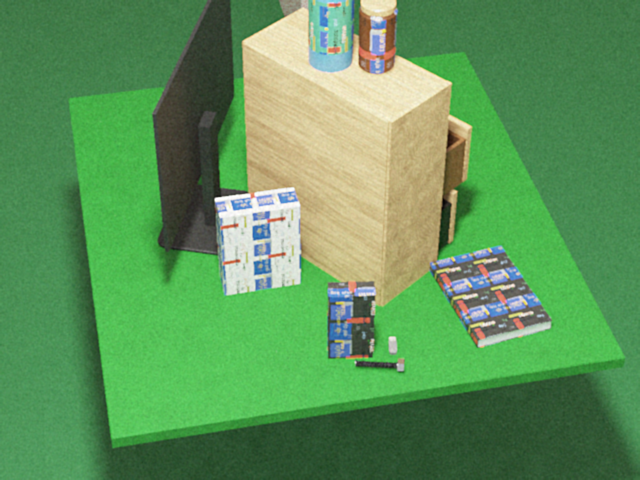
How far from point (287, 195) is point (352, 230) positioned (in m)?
0.149

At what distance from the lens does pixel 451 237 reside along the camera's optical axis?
2.925m

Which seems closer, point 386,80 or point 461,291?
point 386,80

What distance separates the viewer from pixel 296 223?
273.9 centimetres

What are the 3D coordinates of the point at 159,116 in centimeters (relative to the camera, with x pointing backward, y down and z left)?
(-250.4, -22.8, 29.6)

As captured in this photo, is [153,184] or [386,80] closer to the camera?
[386,80]

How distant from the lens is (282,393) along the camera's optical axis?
103.10 inches

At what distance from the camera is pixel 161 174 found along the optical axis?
2573mm

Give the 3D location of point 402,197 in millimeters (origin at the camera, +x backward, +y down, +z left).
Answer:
(-2650, -83, -161)

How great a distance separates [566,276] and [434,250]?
28.7 centimetres

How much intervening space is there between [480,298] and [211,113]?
2.224ft

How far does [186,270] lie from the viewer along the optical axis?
2.881 metres

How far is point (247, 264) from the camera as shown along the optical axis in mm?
2781

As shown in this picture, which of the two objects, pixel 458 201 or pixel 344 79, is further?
pixel 458 201

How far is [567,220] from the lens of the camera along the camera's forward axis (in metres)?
3.976

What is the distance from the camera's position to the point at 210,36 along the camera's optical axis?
280.8 cm

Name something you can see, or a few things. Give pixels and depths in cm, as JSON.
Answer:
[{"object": "bolt", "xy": [383, 364], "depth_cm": 265.5}, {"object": "box", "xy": [350, 319], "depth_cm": 261.7}]

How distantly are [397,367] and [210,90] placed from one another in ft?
2.353
